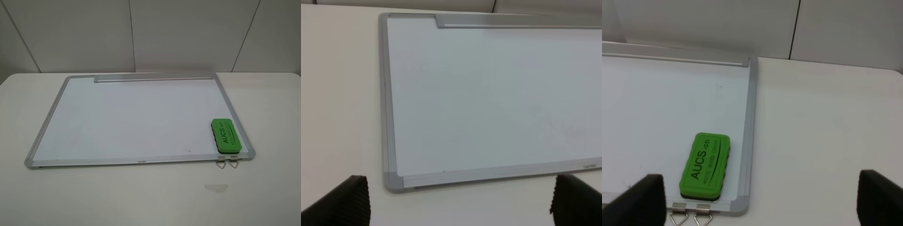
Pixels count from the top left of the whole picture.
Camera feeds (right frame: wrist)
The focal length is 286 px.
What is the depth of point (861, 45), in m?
0.666
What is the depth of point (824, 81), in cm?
64.0
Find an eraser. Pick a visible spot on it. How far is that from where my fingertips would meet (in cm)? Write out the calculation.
Where the fingertips would meet: pixel (759, 184), depth: about 12.0 cm
Eraser: pixel (705, 165), depth: about 42.3 cm
Ahead = object depth - fingertip depth = 42.3 - 12.0 = 30.3 cm
Right of the fingertips: about -7.3 cm
Down from the fingertips: about 4.7 cm
Distance = sqrt(ahead^2 + right^2 + down^2) = sqrt(30.3^2 + (-7.3)^2 + 4.7^2) = 31.5 cm
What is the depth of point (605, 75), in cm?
59.3
